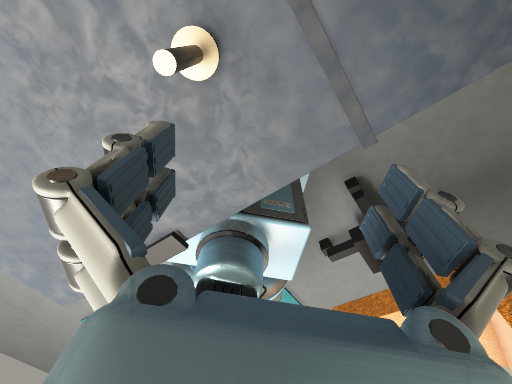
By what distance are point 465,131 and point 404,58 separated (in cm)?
105.2

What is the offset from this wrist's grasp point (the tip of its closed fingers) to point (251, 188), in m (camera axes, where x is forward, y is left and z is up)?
(0.327, 0.021, 0.000)

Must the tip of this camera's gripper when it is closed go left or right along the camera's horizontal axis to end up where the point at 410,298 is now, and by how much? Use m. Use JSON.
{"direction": "right", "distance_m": 0.055}

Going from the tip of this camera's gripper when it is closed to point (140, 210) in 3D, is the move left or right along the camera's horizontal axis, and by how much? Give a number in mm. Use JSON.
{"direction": "left", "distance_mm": 65}

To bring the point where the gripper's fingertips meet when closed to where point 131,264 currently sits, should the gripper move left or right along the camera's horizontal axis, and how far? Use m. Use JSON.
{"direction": "left", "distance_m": 0.043}

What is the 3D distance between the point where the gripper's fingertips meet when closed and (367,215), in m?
0.061

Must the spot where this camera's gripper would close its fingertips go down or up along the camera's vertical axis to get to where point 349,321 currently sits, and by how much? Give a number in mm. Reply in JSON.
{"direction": "down", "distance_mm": 36}

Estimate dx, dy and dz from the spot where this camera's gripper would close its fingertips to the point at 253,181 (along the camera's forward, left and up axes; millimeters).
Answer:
(318, 17, 13)

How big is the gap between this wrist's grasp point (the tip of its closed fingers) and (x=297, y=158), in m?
0.299

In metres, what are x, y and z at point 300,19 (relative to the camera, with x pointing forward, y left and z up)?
(0.327, -0.059, 0.227)

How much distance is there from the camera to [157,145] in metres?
0.114

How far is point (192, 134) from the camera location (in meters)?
0.423

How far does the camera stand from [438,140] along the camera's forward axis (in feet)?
3.716

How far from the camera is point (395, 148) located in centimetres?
116.4

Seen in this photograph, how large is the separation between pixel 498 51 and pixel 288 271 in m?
0.650

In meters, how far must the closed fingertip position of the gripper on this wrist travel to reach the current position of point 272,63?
0.276

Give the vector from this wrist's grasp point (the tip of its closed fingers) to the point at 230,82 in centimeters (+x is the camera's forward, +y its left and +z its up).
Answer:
(22.7, 5.1, 15.9)

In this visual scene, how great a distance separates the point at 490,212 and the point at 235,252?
4.919 feet

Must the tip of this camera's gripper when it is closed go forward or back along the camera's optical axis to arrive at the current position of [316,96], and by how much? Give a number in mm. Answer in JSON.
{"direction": "forward", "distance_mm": 231}

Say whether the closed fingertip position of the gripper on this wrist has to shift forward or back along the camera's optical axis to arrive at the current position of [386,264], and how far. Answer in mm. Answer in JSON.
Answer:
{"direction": "back", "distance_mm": 20}
